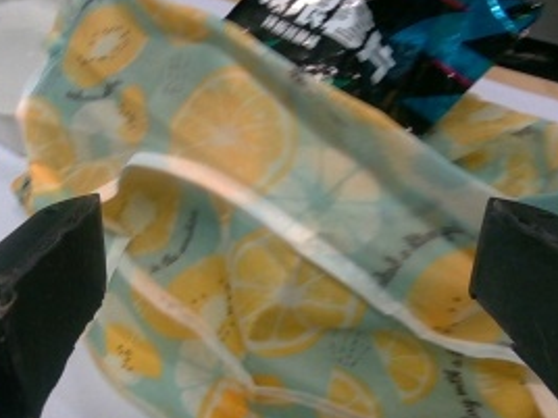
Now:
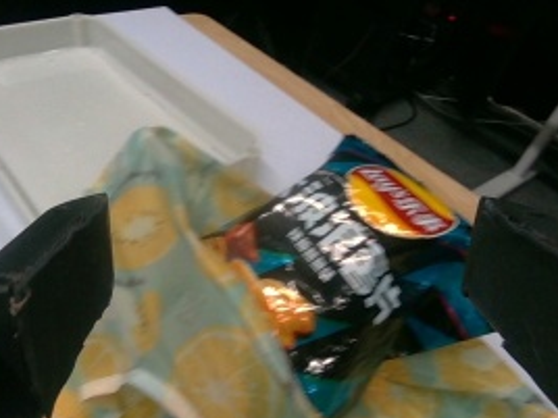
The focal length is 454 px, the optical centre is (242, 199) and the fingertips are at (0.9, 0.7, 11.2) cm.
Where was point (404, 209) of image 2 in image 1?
out of view
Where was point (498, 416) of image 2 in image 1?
[522, 162]
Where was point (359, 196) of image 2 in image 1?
out of view
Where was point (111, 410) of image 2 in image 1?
[118, 234]
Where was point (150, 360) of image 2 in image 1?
[145, 144]
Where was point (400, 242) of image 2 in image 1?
out of view
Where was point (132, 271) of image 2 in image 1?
[106, 79]
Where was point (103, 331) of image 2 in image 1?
[90, 154]
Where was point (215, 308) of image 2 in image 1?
[200, 61]
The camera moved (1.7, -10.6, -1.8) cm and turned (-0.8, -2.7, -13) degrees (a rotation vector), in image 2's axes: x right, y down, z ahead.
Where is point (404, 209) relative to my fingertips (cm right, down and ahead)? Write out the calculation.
In image 1: out of view, so can't triangulate
Depth ≈ 24.0 cm
Right of the camera = (x - centre x) × depth / focal length = (404 - 242) × 24.0 / 454 = 8.6 cm
Down from the camera = (y - centre y) × depth / focal length = (209 - 199) × 24.0 / 454 = 0.5 cm
From the fingertips = (right, down, depth) - fingertips = (8.6, 0.5, 24.0) - (0.9, 0.7, 11.2) = (7.7, -0.2, 12.8) cm
If I closed now, would that point be between the fingertips? no
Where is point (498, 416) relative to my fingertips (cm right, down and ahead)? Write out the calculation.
In image 1: (522, 162)
Lens distortion: small
With the camera's turn undone = (522, 162) rotated by (0.8, 2.7, 13) degrees = (554, 223)
Shift in y = 223 - 416 = -193 px
Pixels from centre = 223 - 199 = 24 px
Depth = (focal length × move down - pixels from centre × move ahead) / shift = (454 × (-10.6) - 24 × (-1.8)) / (-193) = (-4812.4 - (-43.2)) / (-193) = -4769.2 / (-193) = 24.7 cm
Right of the camera ≈ 14.1 cm
Down from the camera ≈ 12.0 cm
From the fingertips = (right, down, depth) - fingertips = (14.1, 12.0, 24.7) - (0.9, 0.7, 11.2) = (13.2, 11.3, 13.5) cm
If I closed now, would that point be between the fingertips? no
